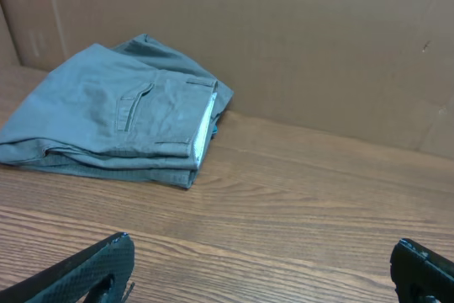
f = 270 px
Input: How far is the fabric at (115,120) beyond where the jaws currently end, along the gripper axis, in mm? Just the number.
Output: 287
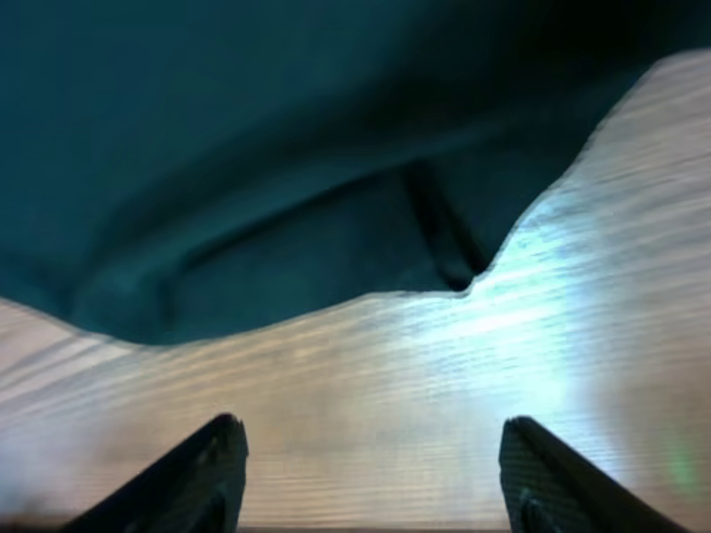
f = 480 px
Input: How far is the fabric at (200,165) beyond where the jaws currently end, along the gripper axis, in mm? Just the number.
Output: 93
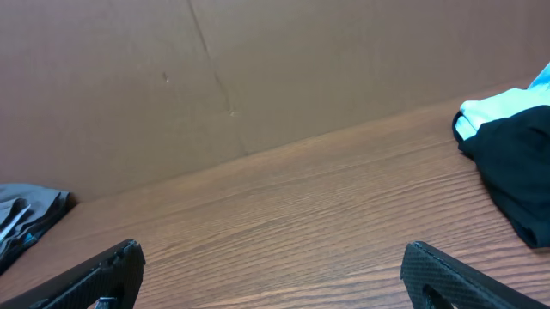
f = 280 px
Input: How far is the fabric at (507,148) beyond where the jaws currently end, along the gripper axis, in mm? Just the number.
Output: 228
